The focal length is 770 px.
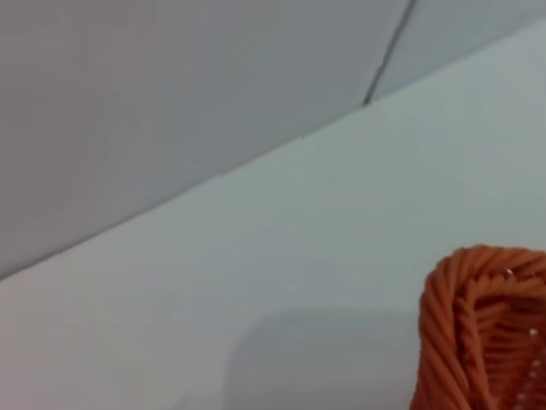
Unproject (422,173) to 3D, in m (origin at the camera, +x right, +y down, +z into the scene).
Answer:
(0.076, -0.016, 0.389)

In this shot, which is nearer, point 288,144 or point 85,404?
point 85,404

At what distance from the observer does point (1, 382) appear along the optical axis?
27.5 centimetres

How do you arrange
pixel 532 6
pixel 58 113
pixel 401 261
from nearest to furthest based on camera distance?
pixel 58 113 < pixel 401 261 < pixel 532 6

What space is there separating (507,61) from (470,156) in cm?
9.7

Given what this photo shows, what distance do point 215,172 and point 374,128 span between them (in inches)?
3.86

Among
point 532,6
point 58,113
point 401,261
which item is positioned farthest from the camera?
point 532,6

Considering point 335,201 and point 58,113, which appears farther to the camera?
point 335,201

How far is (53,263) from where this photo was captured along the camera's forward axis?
1.011 ft

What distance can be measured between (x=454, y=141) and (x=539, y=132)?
57 mm

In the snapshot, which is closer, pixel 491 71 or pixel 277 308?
pixel 277 308

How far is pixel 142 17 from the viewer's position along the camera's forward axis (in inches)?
9.44

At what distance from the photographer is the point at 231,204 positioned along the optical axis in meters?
0.348

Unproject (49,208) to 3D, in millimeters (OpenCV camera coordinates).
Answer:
(-81, 1, 284)

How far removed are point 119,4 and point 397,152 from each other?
0.662 ft

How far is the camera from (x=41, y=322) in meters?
0.292

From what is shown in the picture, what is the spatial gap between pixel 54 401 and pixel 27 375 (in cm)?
1.4

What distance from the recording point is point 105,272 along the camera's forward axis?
31.1 cm

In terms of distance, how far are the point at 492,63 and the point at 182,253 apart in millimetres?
244

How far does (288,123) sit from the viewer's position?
14.31 inches

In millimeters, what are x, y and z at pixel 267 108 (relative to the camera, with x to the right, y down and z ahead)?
(-3, -43, 338)

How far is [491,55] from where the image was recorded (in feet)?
1.537

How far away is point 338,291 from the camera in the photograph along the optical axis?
0.332 meters
